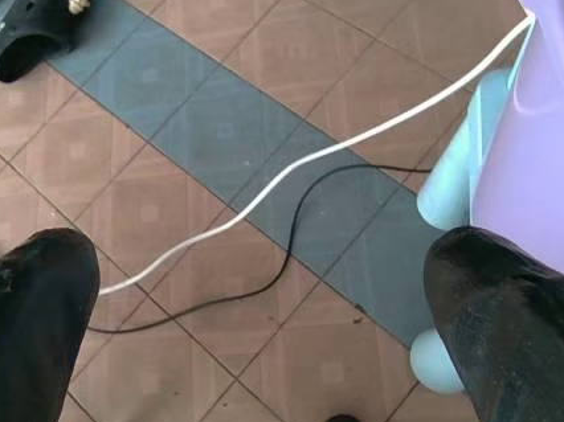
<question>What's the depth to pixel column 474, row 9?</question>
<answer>Around 96 cm.</answer>
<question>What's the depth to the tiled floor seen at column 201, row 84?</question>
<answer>Around 98 cm.</answer>
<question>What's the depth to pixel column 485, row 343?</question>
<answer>Around 8 cm.</answer>
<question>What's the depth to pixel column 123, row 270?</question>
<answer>Around 88 cm.</answer>
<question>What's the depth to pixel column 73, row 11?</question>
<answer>Around 101 cm.</answer>
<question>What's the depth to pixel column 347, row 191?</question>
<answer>Around 88 cm.</answer>
